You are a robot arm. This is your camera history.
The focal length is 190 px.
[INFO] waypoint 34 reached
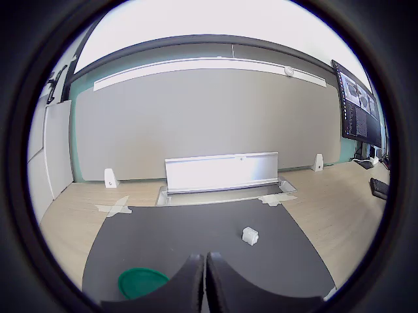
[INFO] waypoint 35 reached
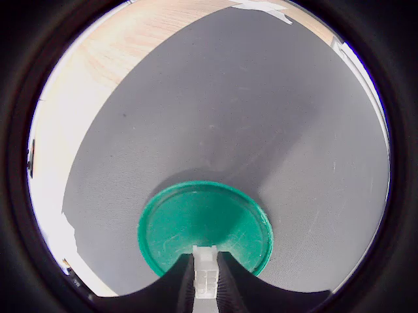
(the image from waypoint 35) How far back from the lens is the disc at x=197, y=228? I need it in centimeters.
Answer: The disc at x=197, y=228 lies at roughly 10.5 centimeters from the camera.
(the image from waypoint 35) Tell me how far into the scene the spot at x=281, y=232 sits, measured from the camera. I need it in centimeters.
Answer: The spot at x=281, y=232 is at a depth of 10.2 centimeters.
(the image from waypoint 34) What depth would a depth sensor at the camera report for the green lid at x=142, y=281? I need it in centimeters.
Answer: The distance between the lens and the green lid at x=142, y=281 is 17.5 centimeters.
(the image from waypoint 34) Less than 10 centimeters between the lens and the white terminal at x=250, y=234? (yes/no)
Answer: no
